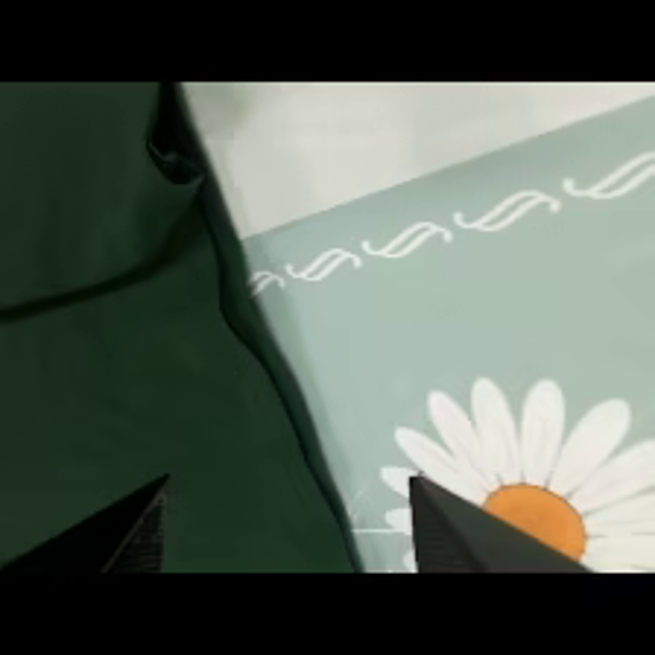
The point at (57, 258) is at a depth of 314 millimetres.
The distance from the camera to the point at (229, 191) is 270 millimetres.
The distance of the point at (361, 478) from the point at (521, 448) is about 75 millimetres.
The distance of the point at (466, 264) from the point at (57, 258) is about 189 millimetres.
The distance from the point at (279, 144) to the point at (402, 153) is 48 millimetres.
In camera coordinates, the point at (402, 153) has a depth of 229 millimetres.
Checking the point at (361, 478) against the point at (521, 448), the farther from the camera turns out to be the point at (361, 478).
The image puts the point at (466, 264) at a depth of 234 millimetres.
